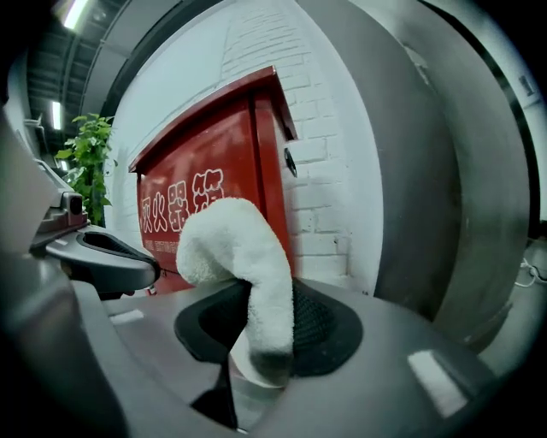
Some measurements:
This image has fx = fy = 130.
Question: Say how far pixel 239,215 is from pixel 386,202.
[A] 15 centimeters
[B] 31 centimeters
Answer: B

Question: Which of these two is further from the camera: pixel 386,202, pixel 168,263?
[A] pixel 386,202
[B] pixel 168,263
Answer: A

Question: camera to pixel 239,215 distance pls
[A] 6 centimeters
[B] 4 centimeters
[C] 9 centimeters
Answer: C

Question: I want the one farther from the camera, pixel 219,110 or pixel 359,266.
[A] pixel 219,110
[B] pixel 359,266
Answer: B

